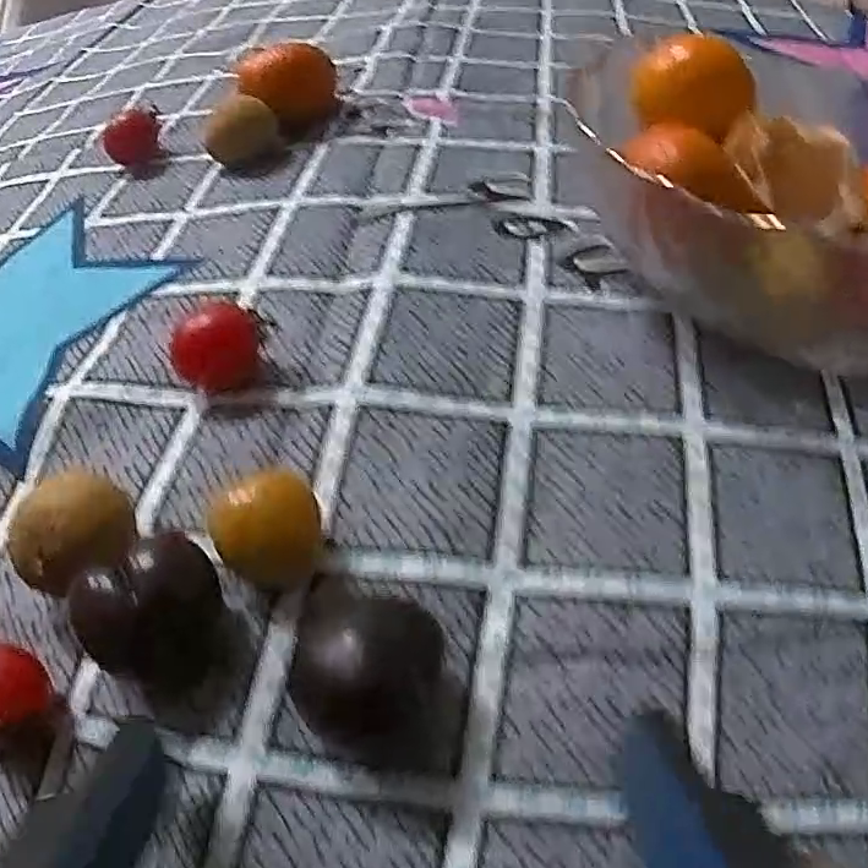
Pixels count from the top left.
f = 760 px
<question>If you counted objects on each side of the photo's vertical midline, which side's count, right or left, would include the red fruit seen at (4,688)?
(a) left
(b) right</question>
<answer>a</answer>
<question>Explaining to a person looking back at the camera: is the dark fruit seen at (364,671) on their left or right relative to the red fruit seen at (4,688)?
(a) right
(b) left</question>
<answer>b</answer>
